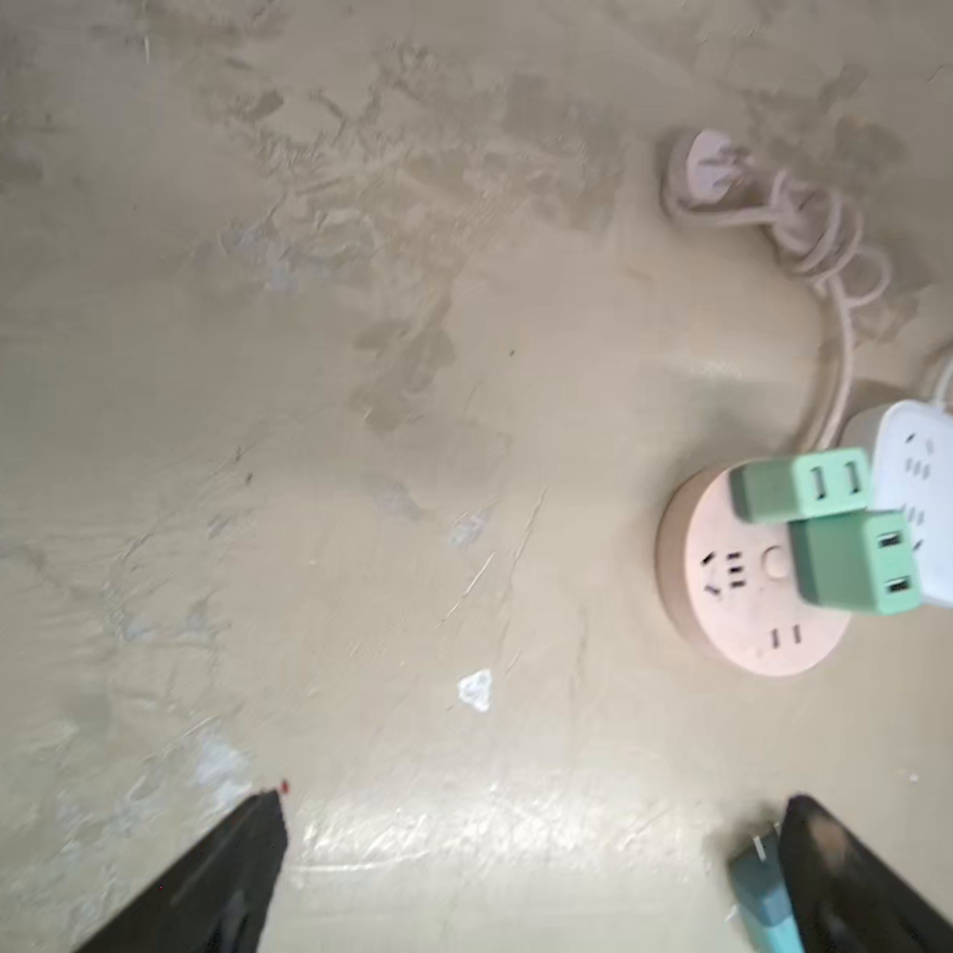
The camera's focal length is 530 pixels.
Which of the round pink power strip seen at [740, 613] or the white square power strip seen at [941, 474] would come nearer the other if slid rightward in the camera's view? the round pink power strip
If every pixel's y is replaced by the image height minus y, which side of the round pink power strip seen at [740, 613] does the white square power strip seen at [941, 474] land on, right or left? right
